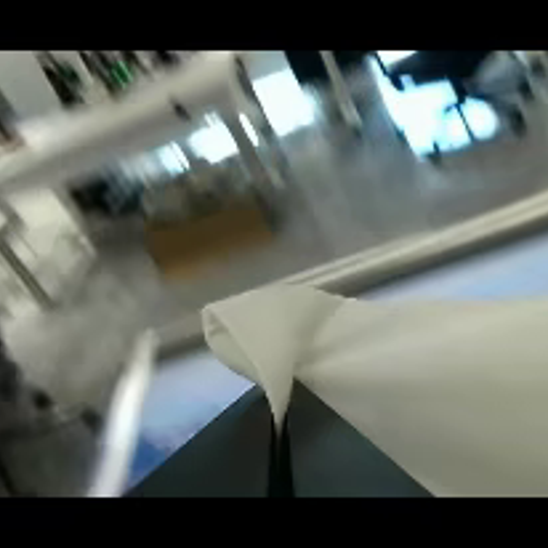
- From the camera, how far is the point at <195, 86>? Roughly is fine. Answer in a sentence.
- It's roughly 2.1 meters from the lens.
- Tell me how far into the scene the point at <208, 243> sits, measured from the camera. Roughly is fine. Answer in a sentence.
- It's roughly 2.5 meters from the lens.
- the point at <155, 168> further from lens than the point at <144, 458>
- yes
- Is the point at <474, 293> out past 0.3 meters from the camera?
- yes
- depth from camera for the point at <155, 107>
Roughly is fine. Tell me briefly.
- 2.1 meters from the camera.
